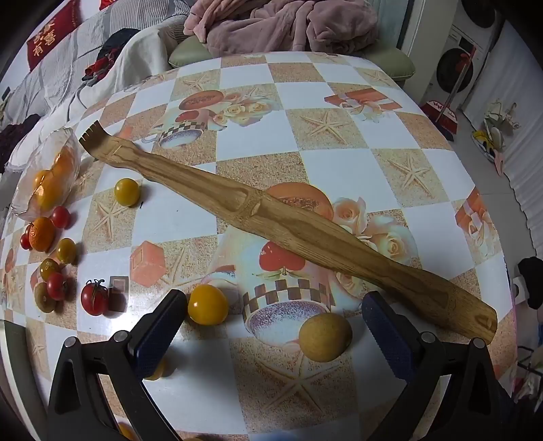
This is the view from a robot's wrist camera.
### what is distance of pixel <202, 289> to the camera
~9.7 cm.

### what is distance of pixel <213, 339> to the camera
~10.2 cm.

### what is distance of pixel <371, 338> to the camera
~10.1 cm.

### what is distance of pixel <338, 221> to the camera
~13.2 cm.

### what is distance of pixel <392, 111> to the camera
~18.9 cm.

